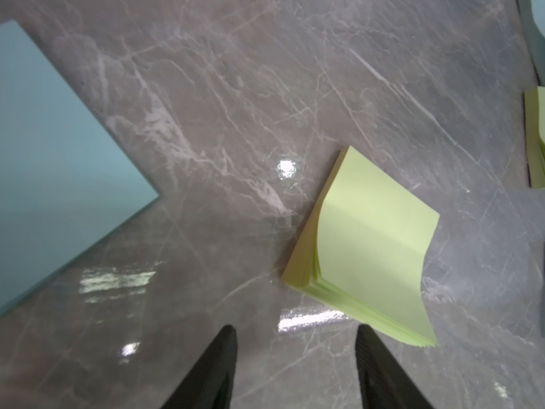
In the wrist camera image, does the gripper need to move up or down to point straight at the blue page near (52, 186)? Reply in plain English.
Up from the camera's view.

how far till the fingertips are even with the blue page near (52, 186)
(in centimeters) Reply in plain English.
Something like 2.1 centimetres.

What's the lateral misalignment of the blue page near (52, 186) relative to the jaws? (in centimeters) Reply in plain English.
It comes to 9.2 centimetres left.

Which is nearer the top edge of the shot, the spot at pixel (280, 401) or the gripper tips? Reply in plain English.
The gripper tips are nearer the top of the shot than the spot at pixel (280, 401).

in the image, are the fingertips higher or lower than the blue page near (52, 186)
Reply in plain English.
In the image, the fingertips appear lower than the blue page near (52, 186).

